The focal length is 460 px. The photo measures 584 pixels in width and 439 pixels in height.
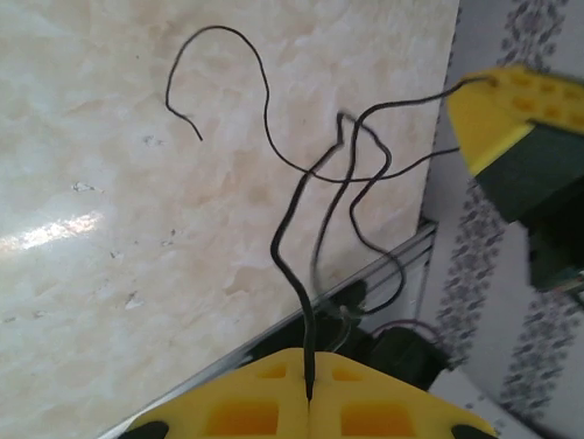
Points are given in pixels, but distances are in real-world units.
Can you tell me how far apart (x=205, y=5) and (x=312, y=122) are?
0.153 m

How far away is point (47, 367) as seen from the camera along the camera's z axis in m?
0.294

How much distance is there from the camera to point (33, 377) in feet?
0.951

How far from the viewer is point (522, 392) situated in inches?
28.73

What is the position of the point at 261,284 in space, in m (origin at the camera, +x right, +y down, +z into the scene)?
(-0.028, 0.061, 0.437)

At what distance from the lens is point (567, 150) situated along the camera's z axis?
0.182 meters

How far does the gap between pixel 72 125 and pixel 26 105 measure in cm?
2.6

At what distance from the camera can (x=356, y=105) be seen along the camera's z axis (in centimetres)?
45.8

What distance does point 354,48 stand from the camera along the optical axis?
42.4cm

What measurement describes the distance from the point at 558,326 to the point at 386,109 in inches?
16.93

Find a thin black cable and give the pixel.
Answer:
(276, 251)

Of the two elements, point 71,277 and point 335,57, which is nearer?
point 71,277

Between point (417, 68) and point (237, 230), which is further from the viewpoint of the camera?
point (417, 68)

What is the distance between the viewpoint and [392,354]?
1.483 ft

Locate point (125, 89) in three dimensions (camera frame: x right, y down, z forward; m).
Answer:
(-0.098, -0.077, 0.271)

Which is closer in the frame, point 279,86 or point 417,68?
point 279,86

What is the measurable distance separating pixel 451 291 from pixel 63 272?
0.636 meters

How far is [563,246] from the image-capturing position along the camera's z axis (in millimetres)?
202
